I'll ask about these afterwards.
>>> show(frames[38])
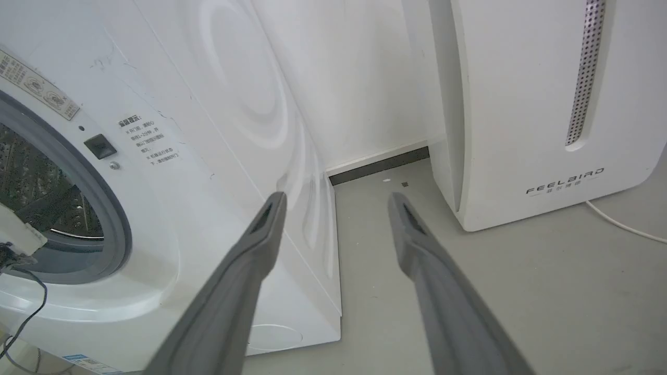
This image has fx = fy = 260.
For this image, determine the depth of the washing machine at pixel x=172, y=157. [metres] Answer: 0.232
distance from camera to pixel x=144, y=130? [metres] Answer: 0.216
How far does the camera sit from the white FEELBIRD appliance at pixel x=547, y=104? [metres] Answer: 0.368
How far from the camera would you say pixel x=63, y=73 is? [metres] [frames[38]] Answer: 0.187
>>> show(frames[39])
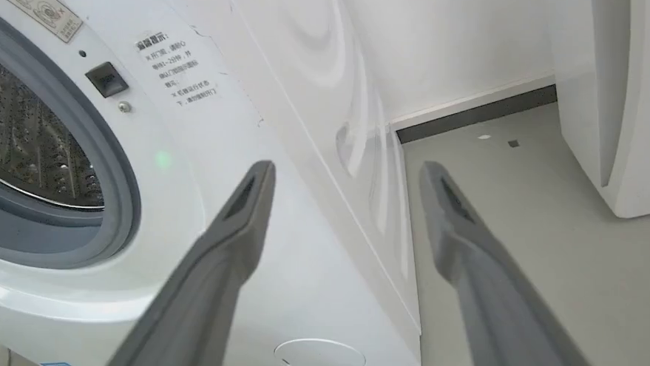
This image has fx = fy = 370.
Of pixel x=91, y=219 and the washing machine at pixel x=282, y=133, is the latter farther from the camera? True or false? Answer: false
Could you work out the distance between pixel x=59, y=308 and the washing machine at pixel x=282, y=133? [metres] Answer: 0.435
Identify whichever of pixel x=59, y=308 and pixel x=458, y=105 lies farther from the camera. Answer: pixel x=458, y=105
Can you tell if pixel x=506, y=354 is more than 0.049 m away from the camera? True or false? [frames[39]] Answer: true
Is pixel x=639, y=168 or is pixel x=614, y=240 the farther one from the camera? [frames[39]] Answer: pixel x=614, y=240
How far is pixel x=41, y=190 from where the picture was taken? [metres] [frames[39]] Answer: 0.513
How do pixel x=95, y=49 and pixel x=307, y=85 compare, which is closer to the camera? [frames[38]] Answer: pixel x=95, y=49
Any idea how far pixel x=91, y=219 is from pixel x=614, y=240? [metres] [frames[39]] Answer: 0.706
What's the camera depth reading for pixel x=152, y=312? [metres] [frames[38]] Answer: 0.389
